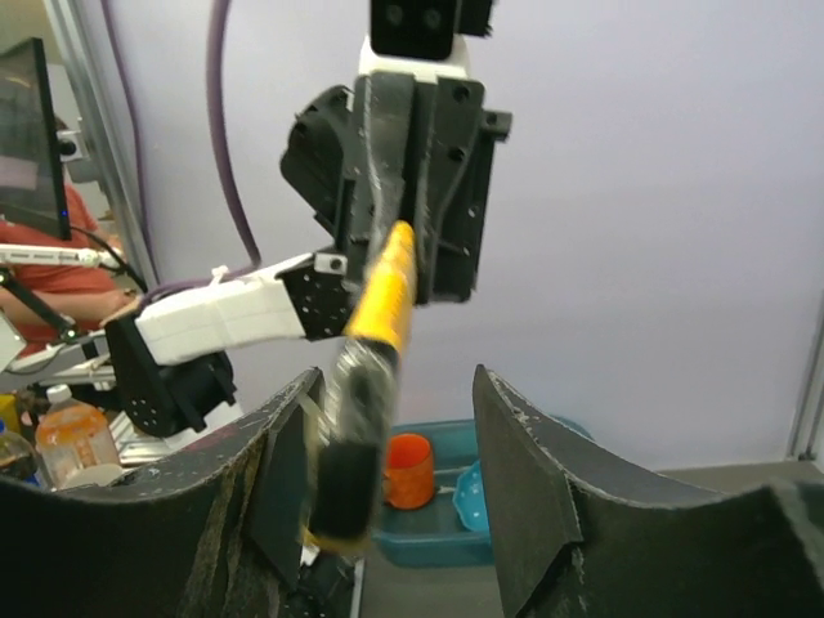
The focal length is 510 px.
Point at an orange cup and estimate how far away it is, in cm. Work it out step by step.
Pixel: (410, 462)
Opposite edges: (409, 434), (409, 509)
Span in pixels = 509 − 434 = 75 px
Physical span ≈ 11.4 cm
Distance from the camera = focal length × physical span ÷ span in pixels = 510 × 11.4 ÷ 75 = 77.5 cm
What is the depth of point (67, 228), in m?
0.566
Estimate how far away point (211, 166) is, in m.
0.701
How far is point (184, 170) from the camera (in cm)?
70.5
